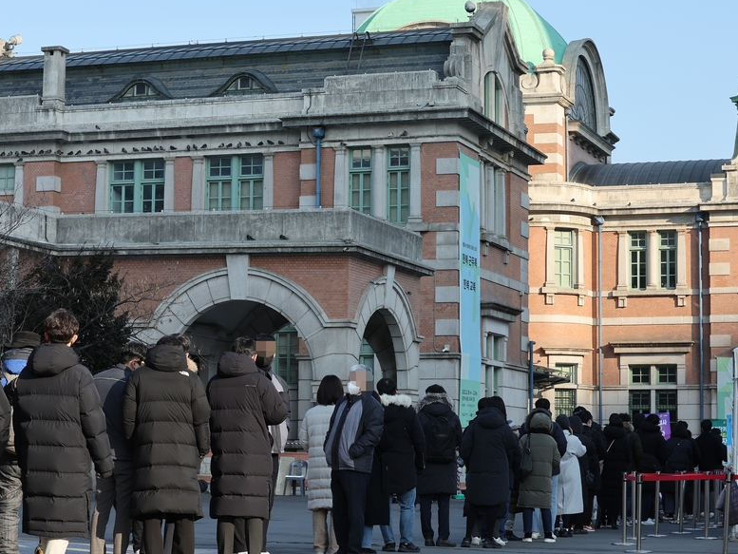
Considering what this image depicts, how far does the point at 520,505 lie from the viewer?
16.5 meters

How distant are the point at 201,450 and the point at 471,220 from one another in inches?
917

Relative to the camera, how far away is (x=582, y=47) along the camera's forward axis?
49.1 meters

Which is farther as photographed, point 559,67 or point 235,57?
point 559,67

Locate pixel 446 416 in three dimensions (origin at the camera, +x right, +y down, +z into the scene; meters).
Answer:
(0.83, 1.50, 15.45)

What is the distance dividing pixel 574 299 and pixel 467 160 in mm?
15205

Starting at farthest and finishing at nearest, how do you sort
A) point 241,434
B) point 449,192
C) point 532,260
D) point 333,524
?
point 532,260
point 449,192
point 333,524
point 241,434

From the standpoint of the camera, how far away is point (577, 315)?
1851 inches

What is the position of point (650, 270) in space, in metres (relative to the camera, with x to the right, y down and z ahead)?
(9.22, -0.22, 47.26)

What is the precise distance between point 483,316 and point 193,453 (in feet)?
81.7

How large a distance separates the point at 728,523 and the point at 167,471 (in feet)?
27.4

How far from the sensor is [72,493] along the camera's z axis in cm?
919

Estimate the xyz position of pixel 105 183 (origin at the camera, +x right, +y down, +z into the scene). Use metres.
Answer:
(-6.31, -2.23, 34.56)

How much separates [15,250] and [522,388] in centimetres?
1663

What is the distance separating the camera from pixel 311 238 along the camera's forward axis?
2459 centimetres

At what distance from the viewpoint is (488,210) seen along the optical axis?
34.9 m

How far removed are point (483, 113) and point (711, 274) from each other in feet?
49.9

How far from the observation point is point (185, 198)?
34.1 metres

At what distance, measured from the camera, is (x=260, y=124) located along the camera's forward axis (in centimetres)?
3348

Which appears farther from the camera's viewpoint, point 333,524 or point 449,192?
point 449,192

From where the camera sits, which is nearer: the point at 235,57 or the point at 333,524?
the point at 333,524

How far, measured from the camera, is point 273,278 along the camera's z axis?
80.2 feet

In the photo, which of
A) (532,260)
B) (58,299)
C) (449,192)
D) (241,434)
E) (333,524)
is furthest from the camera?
(532,260)
